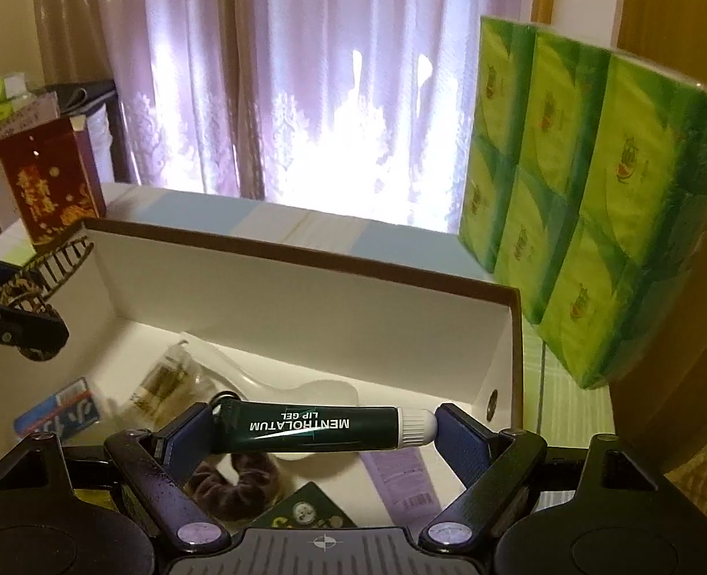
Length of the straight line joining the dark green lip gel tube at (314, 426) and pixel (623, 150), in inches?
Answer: 10 inches
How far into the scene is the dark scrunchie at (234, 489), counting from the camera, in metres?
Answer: 0.22 metres
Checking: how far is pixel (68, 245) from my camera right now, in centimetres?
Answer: 29 centimetres
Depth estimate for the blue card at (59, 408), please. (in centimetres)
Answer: 25 centimetres
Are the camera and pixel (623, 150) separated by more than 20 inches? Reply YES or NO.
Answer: NO
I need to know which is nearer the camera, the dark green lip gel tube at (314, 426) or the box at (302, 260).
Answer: The dark green lip gel tube
